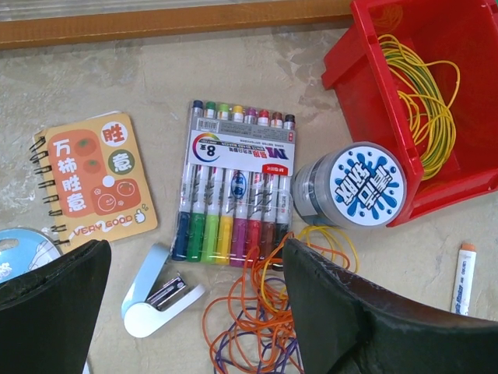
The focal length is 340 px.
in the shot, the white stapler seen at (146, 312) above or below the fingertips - Below
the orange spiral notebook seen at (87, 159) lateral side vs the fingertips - Left
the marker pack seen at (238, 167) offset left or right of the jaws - Right by 1.2 in
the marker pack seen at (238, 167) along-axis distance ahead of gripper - 5.1 in
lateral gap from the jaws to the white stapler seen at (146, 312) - Left by 1.7 in
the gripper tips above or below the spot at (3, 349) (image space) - Above
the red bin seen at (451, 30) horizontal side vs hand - Right
